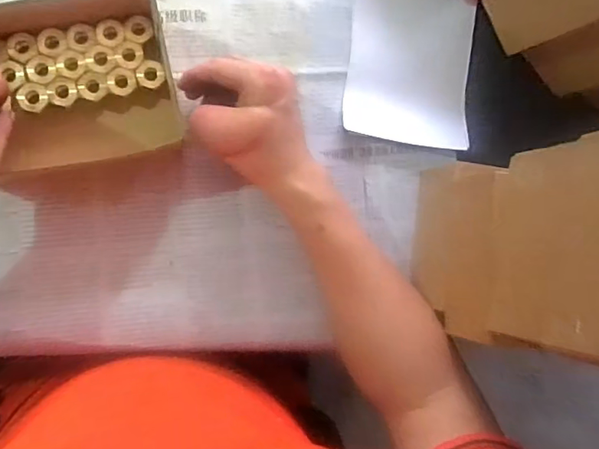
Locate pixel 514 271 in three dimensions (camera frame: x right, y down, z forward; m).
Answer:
(0.136, 0.030, 0.350)

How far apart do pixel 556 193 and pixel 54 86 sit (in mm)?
352

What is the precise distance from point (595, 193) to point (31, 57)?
1.266ft

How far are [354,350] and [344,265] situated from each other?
0.240 feet

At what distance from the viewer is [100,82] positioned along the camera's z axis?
1.292 ft

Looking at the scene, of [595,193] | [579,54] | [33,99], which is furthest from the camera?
[579,54]

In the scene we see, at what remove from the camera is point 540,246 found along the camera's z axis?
0.33m

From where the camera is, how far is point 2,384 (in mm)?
511

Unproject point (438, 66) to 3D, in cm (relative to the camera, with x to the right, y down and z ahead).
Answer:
(12.3, -14.1, 48.1)

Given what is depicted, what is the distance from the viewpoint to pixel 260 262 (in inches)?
16.84

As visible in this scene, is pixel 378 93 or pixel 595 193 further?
pixel 378 93

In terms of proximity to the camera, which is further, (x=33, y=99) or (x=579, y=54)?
(x=579, y=54)

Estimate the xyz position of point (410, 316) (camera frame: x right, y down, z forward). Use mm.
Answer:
(82, 69, 404)

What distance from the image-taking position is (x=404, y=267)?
46.8cm

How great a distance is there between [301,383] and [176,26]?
41.3 centimetres

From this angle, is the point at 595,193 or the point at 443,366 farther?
the point at 443,366

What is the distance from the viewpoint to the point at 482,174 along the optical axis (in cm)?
38.0

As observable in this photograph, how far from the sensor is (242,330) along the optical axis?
42.3cm

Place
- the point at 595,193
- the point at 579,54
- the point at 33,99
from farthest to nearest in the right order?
the point at 579,54 → the point at 33,99 → the point at 595,193

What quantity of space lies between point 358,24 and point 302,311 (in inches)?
9.88

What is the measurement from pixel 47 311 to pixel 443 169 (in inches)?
13.03

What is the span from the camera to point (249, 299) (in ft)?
1.40

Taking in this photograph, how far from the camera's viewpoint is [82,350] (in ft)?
1.30
